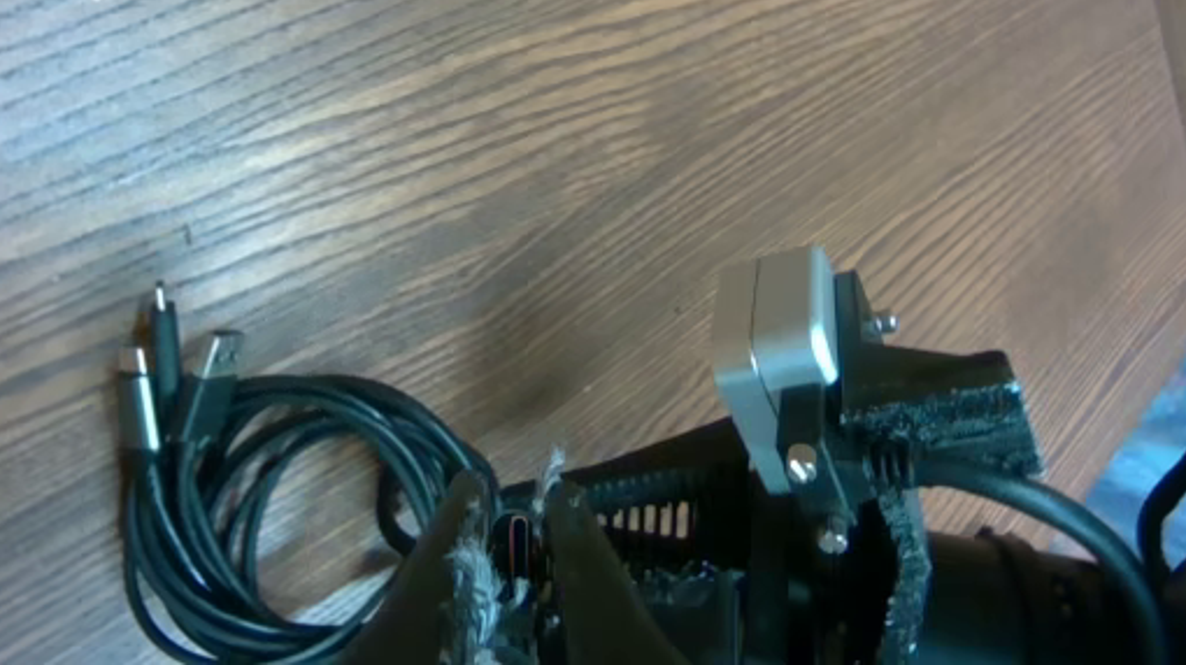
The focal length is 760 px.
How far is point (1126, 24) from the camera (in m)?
0.58
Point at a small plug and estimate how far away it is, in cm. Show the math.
Location: (138, 394)
Endpoints: (139, 347), (139, 449)
Size in pixels = 449 - 347 = 102 px
Real size ≈ 3.0 cm
Depth = focal length · real size / size in pixels = 760 · 3.0 / 102 = 22.4 cm
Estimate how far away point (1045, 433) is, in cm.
49.8
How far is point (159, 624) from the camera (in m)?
0.23
